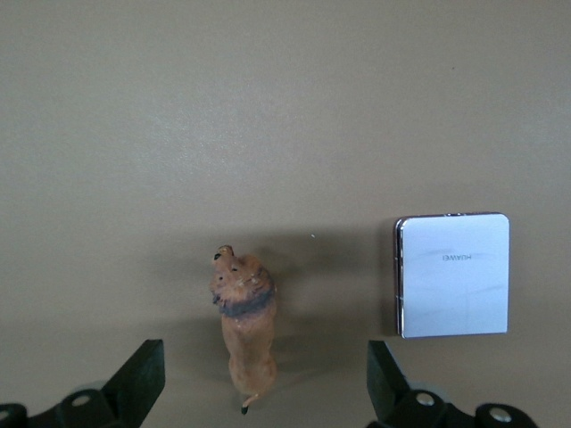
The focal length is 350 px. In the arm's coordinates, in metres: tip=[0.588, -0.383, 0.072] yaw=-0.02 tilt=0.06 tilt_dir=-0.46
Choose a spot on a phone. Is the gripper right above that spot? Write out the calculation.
Phone: pixel (453, 275)
Going straight down, the gripper lands at: (266, 323)
Gap right in the picture ≈ 0.129 m
Gap up in the picture ≈ 0.012 m
Picture right, in the arm's axes = (cos(yaw), sin(yaw)) = (cos(-0.02), sin(-0.02)) = (1.000, -0.020)
Picture up, in the arm's axes = (-sin(yaw), cos(yaw)) = (0.020, 1.000)
Move = gap right × picture right + gap up × picture up = 0.129 × (1.000, -0.020) + 0.012 × (0.020, 1.000) = (0.129, 0.009) m
New position = tip + move = (0.588, -0.383) + (0.129, 0.009) = (0.717, -0.374) m
Distance to move = √(0.129² + 0.009²) = 0.129 m
Lined up (within 0.02 m)? 0.129 ≥ 0.02, so no
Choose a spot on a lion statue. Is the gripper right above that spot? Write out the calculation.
Lion statue: pixel (244, 332)
Going straight down, the gripper lands at: (266, 323)
Gap right in the picture ≈ -0.013 m
Gap up in the picture ≈ -0.003 m
Picture right, in the arm's axes = (cos(yaw), sin(yaw)) = (cos(-0.02), sin(-0.02)) = (1.000, -0.020)
Picture up, in the arm's axes = (-sin(yaw), cos(yaw)) = (0.020, 1.000)
Move = gap right × picture right + gap up × picture up = -0.013 × (1.000, -0.020) + (-0.003) × (0.020, 1.000) = (-0.013, -0.003) m
New position = tip + move = (0.588, -0.383) + (-0.013, -0.003) = (0.575, -0.386) m
Distance to move = √((-0.013)² + (-0.003)²) = 0.013 m
Lined up (within 0.02 m)? 0.013 < 0.02, so yes
